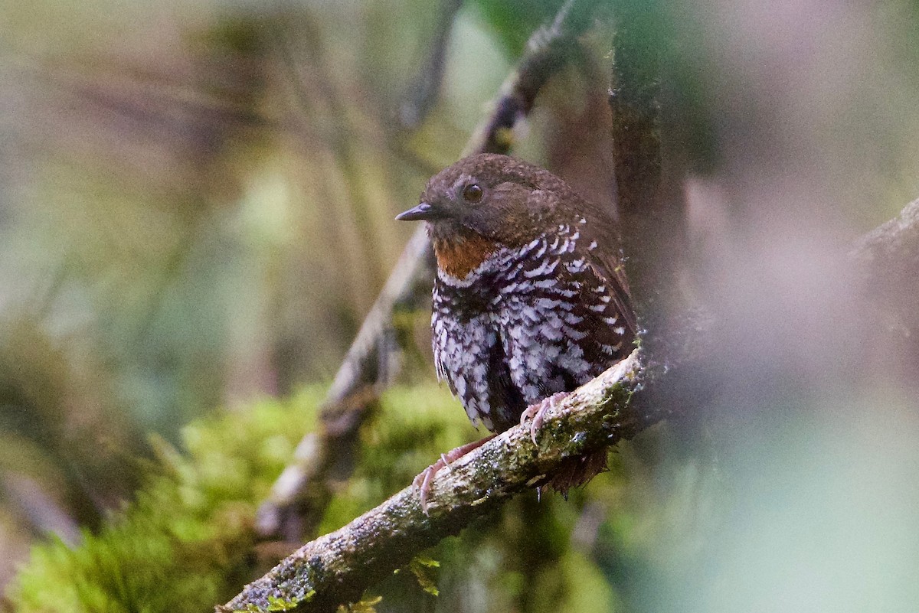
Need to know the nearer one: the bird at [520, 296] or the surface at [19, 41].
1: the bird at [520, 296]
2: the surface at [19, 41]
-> 1
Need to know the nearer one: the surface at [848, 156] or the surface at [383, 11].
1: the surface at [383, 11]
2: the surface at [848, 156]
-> 2
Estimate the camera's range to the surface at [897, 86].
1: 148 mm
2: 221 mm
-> 2
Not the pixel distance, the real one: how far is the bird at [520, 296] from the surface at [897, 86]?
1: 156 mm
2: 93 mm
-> 2
